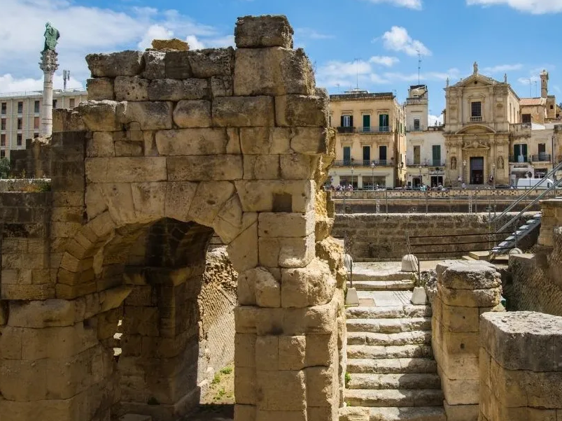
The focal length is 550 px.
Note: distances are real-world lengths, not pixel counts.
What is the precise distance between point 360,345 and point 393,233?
9691 mm

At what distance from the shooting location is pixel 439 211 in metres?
27.9

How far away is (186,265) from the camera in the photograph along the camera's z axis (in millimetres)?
9365

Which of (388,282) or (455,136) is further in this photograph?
(455,136)

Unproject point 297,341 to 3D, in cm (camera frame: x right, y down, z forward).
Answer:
(17, 136, 569)

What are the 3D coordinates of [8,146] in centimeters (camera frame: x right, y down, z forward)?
(-3226, -759, 6542)

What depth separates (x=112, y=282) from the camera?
297 inches

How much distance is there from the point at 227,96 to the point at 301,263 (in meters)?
1.98

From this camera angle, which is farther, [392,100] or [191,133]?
[392,100]

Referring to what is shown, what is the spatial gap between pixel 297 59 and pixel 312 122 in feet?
2.36

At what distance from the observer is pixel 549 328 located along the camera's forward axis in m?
5.20

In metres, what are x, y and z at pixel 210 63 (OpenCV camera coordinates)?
(-0.78, -1.62, 6.05)

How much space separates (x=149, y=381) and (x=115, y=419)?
5.49 ft

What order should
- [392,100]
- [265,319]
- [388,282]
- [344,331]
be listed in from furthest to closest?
[392,100]
[388,282]
[344,331]
[265,319]

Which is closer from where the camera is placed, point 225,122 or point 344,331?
point 225,122

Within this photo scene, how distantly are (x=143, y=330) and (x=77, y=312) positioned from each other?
2.75 m

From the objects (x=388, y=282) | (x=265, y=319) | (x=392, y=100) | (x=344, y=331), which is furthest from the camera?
(x=392, y=100)

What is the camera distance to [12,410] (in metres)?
6.35

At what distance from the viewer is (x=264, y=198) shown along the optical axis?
588cm

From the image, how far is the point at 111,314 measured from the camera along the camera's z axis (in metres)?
7.52

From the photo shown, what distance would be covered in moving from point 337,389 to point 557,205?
8939 millimetres

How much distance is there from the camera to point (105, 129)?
6.32m

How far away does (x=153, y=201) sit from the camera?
20.2ft
